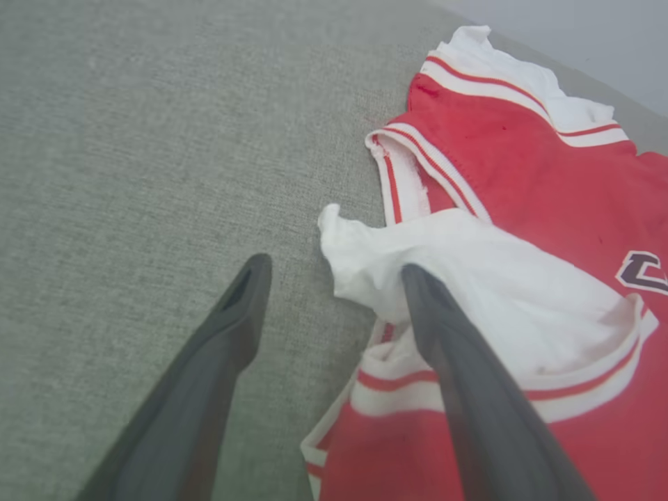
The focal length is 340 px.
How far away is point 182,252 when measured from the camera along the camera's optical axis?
131 mm

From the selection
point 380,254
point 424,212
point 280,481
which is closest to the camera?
point 280,481

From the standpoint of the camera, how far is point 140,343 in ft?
0.380

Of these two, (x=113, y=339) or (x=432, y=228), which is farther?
(x=432, y=228)

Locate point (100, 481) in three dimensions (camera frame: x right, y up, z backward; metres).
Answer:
(-0.035, -0.035, -0.052)

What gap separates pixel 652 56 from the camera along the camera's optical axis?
0.469 metres

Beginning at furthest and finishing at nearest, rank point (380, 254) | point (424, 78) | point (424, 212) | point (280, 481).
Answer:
point (424, 78), point (424, 212), point (380, 254), point (280, 481)

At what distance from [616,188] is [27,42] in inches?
13.44

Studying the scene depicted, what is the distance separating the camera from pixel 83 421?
104 millimetres

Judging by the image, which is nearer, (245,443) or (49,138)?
(245,443)

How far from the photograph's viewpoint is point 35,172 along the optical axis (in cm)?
13.3

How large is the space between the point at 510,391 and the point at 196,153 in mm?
148

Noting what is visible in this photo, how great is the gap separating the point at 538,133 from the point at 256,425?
21.6 centimetres

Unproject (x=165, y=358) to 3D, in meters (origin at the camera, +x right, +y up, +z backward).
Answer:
(-0.056, -0.036, -0.116)

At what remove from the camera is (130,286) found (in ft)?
0.401

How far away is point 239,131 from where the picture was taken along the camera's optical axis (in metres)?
0.165

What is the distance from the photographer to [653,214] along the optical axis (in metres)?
0.207

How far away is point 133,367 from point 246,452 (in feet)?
0.149

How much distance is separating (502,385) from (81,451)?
11.7 centimetres

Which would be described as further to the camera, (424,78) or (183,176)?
(424,78)

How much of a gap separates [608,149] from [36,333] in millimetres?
323

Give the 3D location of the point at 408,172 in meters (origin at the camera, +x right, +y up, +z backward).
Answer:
(0.039, 0.041, -0.176)

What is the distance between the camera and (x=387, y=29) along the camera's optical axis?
255 mm
